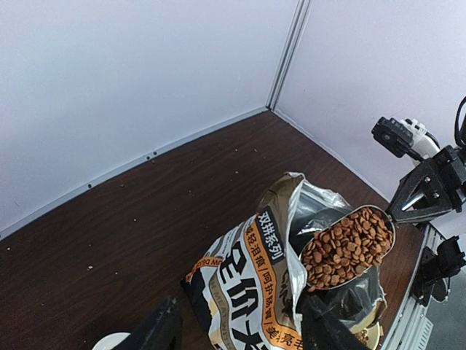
how far from the metal scoop are the gripper tips right now

Distance is 15.6 cm.

